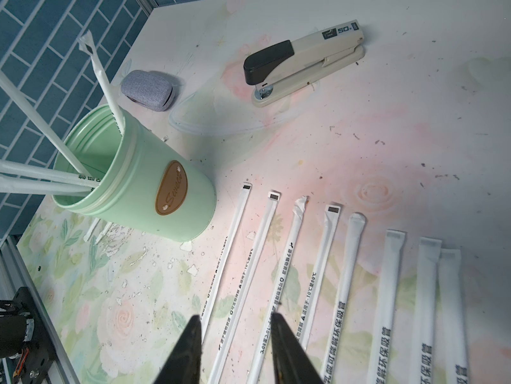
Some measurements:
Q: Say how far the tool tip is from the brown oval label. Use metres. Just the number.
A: 0.165
